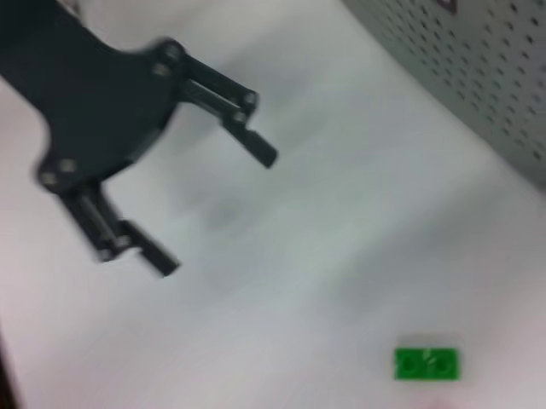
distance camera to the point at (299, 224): 0.320 meters
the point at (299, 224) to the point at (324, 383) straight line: 0.094 meters
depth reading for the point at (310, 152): 0.336 meters
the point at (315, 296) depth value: 0.300 meters
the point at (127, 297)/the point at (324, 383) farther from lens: The point at (127, 297)
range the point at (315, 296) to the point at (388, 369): 0.056 meters
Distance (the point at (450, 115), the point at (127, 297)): 0.233 meters
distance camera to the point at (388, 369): 0.275 meters
